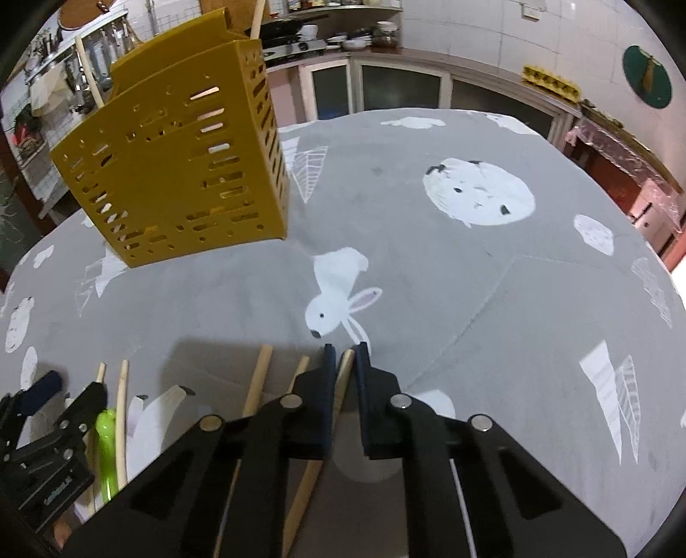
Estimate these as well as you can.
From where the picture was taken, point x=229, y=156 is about 4.8 inches away.
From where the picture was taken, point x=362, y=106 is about 47.6 inches away.
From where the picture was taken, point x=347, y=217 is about 7.1 inches away.
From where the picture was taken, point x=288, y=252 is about 6.5 inches away.
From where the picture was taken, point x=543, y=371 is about 4.2 inches away.
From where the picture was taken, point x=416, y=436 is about 2.4 inches away.
